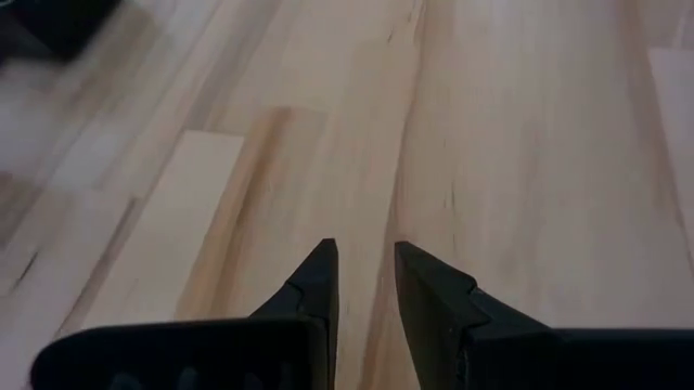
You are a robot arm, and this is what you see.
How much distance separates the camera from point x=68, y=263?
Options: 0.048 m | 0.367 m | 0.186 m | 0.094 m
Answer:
0.186 m
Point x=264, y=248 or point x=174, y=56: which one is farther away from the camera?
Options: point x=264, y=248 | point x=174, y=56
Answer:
point x=174, y=56
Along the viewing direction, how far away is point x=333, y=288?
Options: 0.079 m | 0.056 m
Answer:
0.079 m
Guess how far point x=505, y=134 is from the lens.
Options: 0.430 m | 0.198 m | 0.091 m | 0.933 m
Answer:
0.198 m
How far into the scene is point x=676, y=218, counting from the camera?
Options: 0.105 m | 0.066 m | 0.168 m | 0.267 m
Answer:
0.168 m
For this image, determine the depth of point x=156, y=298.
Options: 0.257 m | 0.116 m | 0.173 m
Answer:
0.173 m
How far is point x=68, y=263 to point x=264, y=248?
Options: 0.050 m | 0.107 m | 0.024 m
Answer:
0.107 m
